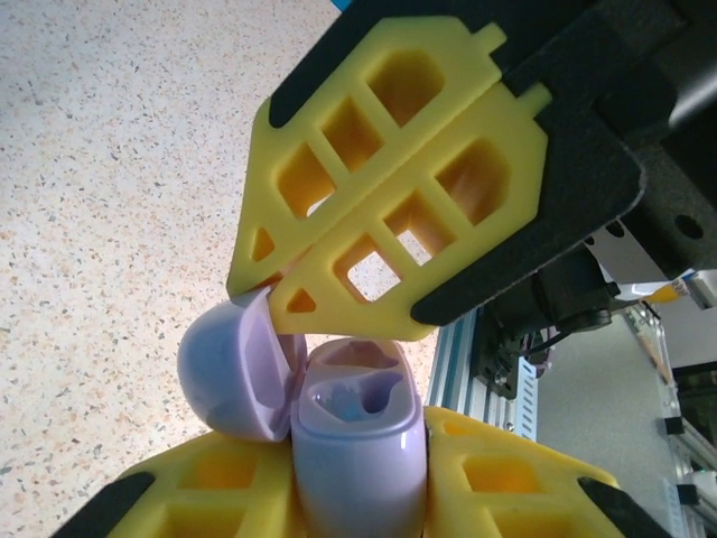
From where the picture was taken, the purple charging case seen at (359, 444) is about 0.057 m away.
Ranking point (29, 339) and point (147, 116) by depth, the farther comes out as point (147, 116).
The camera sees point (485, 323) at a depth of 0.494 m.
